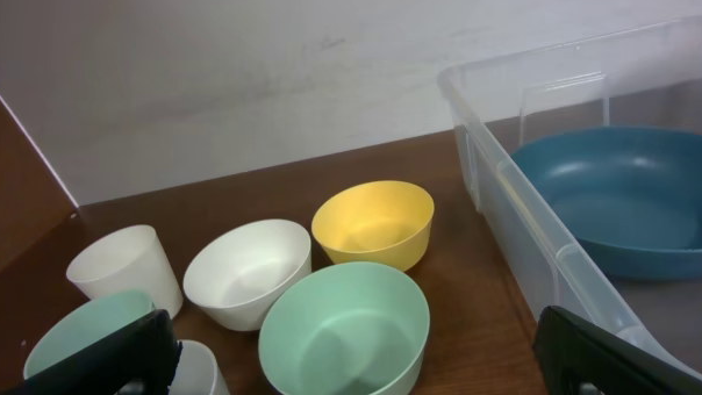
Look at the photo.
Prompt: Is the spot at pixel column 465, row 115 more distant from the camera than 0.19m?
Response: yes

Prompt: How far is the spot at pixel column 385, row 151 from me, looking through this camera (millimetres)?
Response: 594mm

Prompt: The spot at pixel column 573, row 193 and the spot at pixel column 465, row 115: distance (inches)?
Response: 6.9in

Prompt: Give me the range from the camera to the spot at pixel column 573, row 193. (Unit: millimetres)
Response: 393mm

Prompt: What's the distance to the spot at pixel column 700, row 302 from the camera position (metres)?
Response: 0.255m

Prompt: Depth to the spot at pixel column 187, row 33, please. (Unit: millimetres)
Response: 551mm

